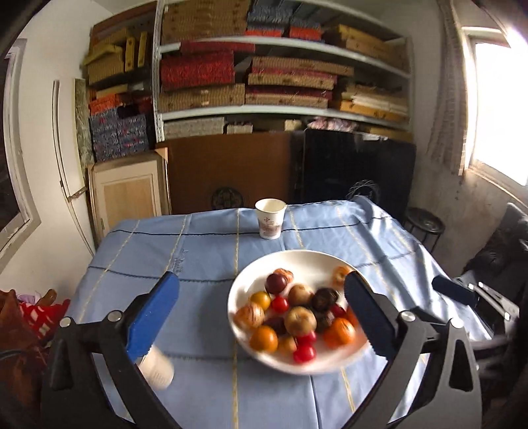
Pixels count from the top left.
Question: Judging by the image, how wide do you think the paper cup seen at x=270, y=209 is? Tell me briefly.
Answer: Edge to edge, the paper cup seen at x=270, y=209 spans 6.4cm.

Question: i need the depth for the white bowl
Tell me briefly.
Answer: Relative to the camera, the white bowl sits at a depth of 39.9cm.

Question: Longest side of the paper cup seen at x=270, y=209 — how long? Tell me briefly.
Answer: The physical length of the paper cup seen at x=270, y=209 comes to roughly 10.2cm.

